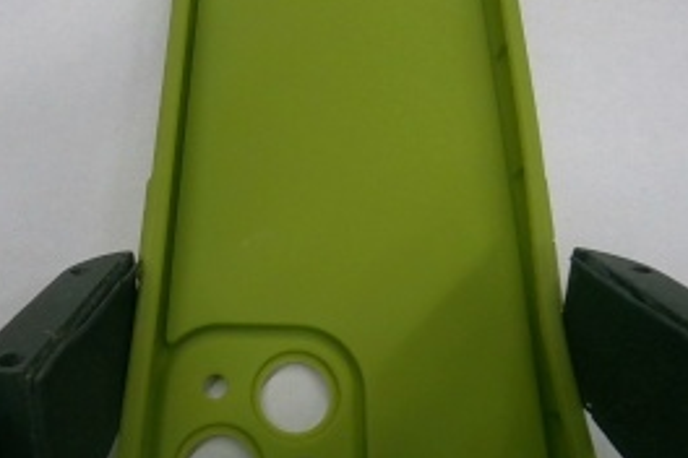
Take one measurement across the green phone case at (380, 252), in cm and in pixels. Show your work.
Physical size ≈ 6.9 cm
Opposite edges: (142, 252), (553, 252)
Size in the image = 553 − 142 = 411 px
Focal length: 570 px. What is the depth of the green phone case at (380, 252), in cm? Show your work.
Depth = focal length × physical size ÷ size in the image = 570 × 6.9 ÷ 411 = 9.6 cm
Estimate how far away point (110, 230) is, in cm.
11.0
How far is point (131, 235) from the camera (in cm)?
10.1
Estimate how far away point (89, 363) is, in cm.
7.2
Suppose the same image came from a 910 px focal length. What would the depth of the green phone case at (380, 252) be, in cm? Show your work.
Depth = focal length × physical size ÷ size in the image = 910 × 6.9 ÷ 411 = 15.3 cm
